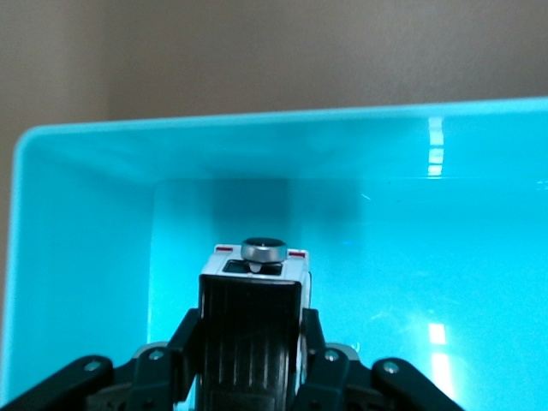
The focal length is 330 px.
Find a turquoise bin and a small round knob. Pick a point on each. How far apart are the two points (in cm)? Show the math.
Turquoise bin: at (415, 205), depth ≈ 23.6 cm
Small round knob: at (258, 250), depth ≈ 15.0 cm
Gap across the image ≈ 11.0 cm
Depth gap = 23.6 − 15.0 = 8.6 cm
Distance = √(gap across the image² + depth gap²) = √(11.0² + 8.6²) = 14.0 cm
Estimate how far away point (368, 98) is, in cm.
24.9
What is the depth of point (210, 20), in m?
0.279
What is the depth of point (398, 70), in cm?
24.5
